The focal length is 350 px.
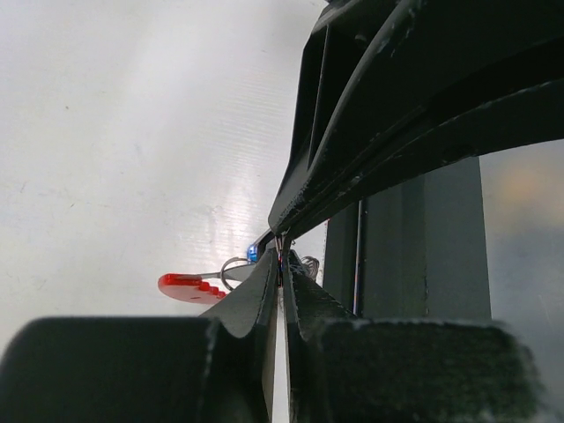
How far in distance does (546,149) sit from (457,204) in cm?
15.8

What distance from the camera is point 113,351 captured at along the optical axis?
32mm

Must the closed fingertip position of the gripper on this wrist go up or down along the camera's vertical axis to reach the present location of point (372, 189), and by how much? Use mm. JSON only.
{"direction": "up", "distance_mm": 26}

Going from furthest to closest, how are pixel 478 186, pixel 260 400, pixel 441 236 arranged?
pixel 478 186 > pixel 441 236 > pixel 260 400

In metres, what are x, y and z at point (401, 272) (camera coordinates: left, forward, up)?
(-0.111, 0.325, -0.052)

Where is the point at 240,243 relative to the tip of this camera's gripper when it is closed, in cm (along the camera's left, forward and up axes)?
(3.7, 15.9, -0.7)

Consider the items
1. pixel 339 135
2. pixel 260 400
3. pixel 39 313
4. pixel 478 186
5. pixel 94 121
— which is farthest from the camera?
pixel 478 186

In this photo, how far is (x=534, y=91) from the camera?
2.76 inches

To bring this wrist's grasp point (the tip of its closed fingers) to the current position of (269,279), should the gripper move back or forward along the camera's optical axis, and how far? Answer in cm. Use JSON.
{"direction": "back", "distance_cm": 4.2}

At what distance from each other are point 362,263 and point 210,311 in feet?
0.855

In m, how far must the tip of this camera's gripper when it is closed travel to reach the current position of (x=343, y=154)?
0.060

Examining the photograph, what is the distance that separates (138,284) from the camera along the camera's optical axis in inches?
11.10

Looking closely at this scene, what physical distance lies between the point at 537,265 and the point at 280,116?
30.8 centimetres

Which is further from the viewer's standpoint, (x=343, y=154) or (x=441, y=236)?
(x=441, y=236)

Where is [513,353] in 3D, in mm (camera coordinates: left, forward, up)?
(-21, 32, -13)

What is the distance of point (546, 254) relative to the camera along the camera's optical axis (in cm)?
36.2

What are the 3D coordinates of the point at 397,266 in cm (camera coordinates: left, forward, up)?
(-10.7, 32.6, -4.7)

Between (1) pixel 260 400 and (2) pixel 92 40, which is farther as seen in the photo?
(2) pixel 92 40

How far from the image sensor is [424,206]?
35.3cm

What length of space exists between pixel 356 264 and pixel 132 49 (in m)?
0.313

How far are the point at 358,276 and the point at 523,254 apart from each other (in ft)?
0.604

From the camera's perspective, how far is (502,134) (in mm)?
84

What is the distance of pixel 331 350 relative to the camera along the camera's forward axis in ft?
0.104

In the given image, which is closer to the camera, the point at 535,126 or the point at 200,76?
the point at 535,126

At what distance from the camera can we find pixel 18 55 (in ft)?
1.075

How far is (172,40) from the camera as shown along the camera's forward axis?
365 millimetres

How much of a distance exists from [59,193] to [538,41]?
333mm
